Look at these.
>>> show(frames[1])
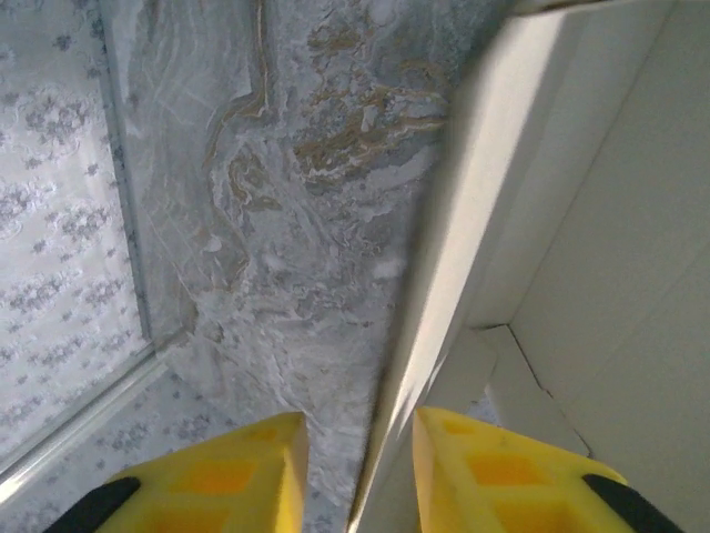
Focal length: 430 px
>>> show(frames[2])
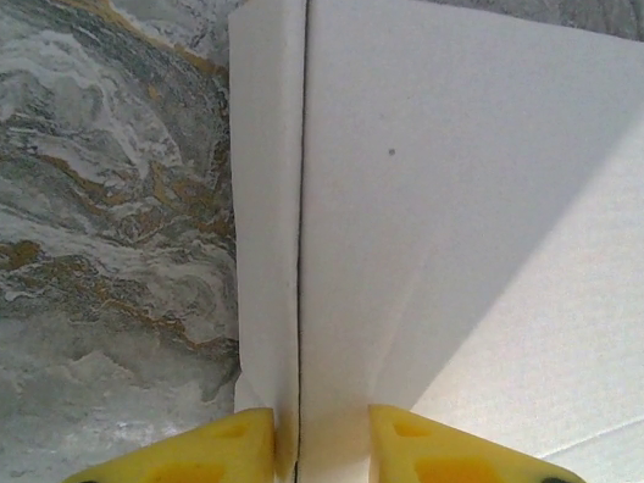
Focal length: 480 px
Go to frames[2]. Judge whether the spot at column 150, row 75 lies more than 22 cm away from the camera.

No

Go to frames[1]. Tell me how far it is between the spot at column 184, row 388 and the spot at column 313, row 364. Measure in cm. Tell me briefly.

About 37.2 cm.

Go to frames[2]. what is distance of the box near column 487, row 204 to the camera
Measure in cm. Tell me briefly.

Somewhere near 9.3 cm.

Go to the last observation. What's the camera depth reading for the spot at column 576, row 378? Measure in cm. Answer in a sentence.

The depth is 11.7 cm.

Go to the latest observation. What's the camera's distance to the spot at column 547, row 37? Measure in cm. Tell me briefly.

Roughly 9.6 cm.

